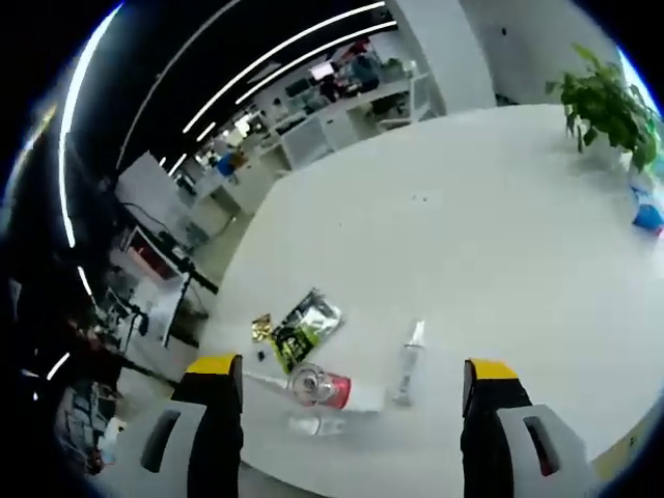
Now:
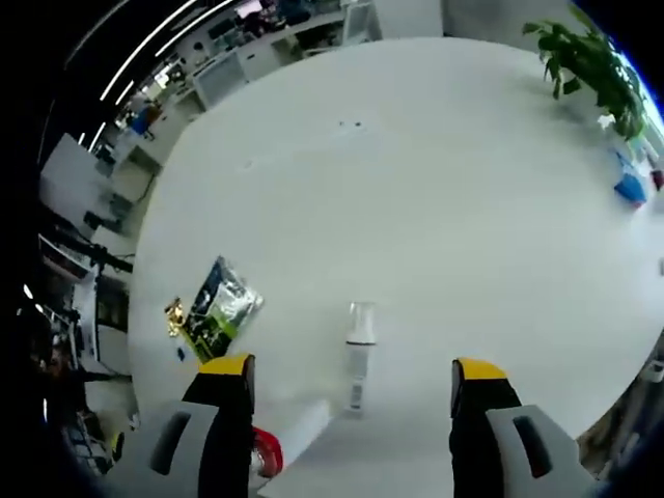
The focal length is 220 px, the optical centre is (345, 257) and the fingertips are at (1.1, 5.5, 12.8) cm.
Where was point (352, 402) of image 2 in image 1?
[401, 387]
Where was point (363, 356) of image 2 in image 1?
[414, 357]
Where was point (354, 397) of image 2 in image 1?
[403, 384]
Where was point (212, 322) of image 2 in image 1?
[299, 333]
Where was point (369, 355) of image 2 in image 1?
[419, 356]
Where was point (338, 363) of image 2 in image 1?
[397, 366]
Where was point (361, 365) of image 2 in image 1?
[412, 364]
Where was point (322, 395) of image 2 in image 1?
[380, 387]
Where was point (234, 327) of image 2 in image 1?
[319, 337]
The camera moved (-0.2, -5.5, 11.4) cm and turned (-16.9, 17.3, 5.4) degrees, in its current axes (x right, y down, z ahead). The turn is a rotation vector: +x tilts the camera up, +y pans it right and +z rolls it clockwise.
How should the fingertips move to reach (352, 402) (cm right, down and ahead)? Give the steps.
Match in image 1: (401, 387)
Lens distortion: large, but it has little effect on this depth
Without the rotation = (401, 387) rotated by (16.9, -17.3, -5.4) degrees = (338, 306)
Parallax in y = 306 - 402 = -96 px
Pixels from centre = 306 - 257 = 49 px
Depth = (focal length * move down - pixels from centre * move ahead) / parallax = (220 * (-5.5) - 49 * 11.4) / (-96) = (-1210 - 558.6) / (-96) = -1768.6 / (-96) = 18.4 cm
Right of the camera ~ 0.7 cm
Down from the camera ~ 14.3 cm
From the fingertips = (right, down, depth) - fingertips = (0.7, 14.3, 18.4) - (1.1, 5.5, 12.8) = (-0.4, 8.8, 5.6) cm
Would the fingertips close on that exact spot? no
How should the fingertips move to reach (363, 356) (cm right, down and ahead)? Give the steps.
Match in image 1: (414, 357)
Lens distortion: large, but it has little effect on this depth
Without the rotation = (414, 357) rotated by (16.9, -17.3, -5.4) degrees = (348, 280)
Parallax in y = 280 - 356 = -76 px
Pixels from centre = 280 - 257 = 23 px
Depth = (focal length * move down - pixels from centre * move ahead) / parallax = (220 * (-5.5) - 23 * 11.4) / (-76) = (-1210 - 262.2) / (-76) = -1472.2 / (-76) = 19.4 cm
Right of the camera ~ 1.7 cm
Down from the camera ~ 9.4 cm
From the fingertips = (right, down, depth) - fingertips = (1.7, 9.4, 19.4) - (1.1, 5.5, 12.8) = (0.6, 3.9, 6.6) cm
Would the fingertips close on that exact spot? no
